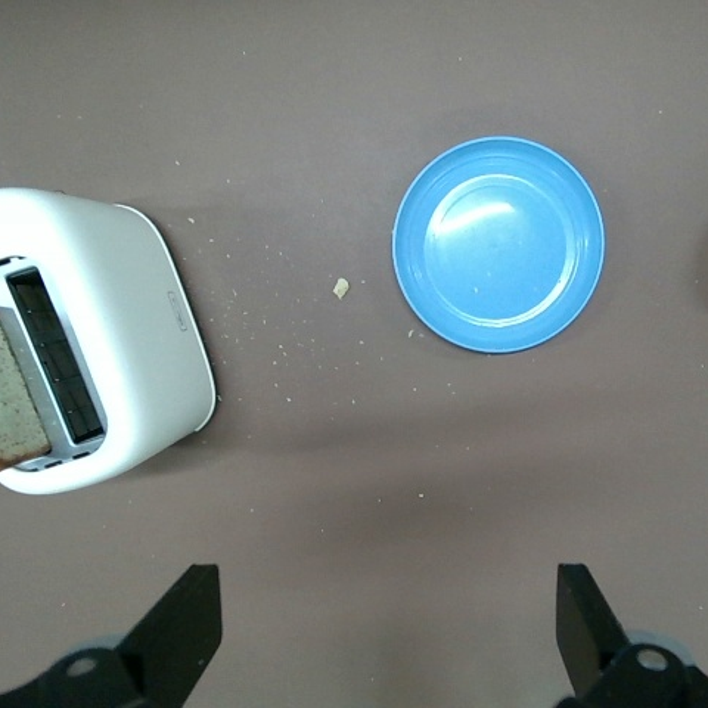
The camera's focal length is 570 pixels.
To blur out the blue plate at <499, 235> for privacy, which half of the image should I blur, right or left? right
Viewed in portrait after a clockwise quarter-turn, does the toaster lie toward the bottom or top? top
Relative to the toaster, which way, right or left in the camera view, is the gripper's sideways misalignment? right
